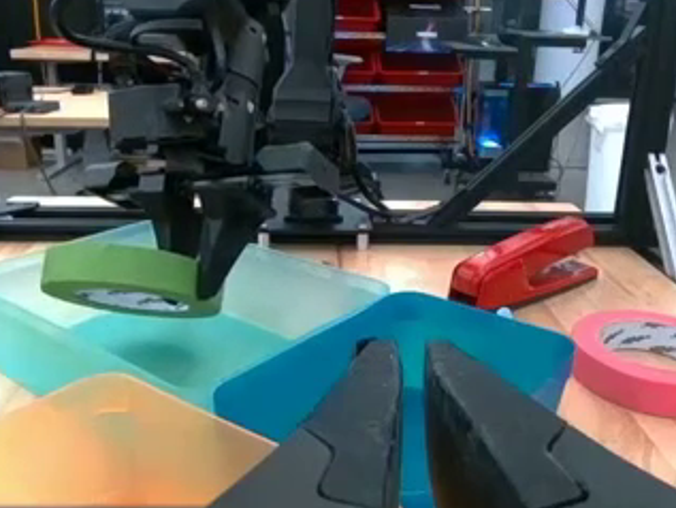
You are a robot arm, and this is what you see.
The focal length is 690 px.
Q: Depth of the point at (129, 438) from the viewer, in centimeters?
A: approximately 33.1 cm
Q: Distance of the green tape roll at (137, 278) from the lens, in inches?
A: approximately 16.5 in
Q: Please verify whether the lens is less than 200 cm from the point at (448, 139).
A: no
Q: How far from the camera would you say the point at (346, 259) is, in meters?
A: approximately 0.724 m
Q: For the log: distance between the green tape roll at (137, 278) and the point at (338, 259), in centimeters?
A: approximately 32.7 cm
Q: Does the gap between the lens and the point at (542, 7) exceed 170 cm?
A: yes
